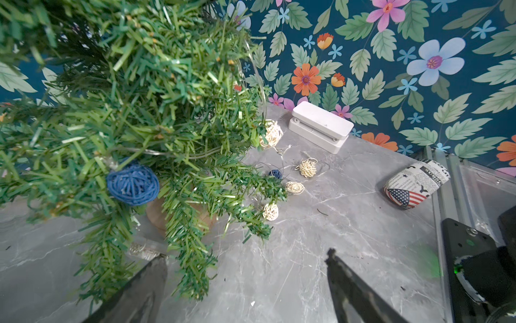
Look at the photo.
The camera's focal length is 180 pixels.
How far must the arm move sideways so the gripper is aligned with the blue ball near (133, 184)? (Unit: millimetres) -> 72 millimetres to the left
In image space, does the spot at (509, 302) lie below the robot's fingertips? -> yes
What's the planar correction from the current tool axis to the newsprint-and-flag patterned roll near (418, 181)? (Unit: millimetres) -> 333 millimetres to the right; 102 millimetres down
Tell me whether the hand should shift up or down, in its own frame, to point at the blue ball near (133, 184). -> up
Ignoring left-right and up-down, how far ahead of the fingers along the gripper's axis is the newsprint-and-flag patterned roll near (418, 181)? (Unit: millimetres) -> 238 millimetres
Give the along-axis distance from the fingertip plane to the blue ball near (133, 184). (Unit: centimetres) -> 3.2 centimetres
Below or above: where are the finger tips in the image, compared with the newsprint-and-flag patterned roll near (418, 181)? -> below
